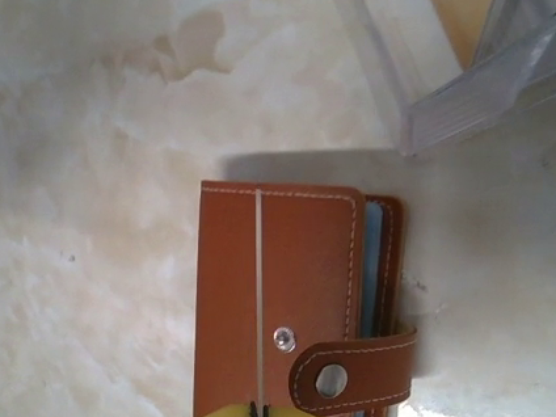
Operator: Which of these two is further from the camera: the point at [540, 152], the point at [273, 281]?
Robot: The point at [273, 281]
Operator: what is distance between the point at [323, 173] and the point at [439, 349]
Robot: 71 mm
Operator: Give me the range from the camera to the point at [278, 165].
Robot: 197 mm
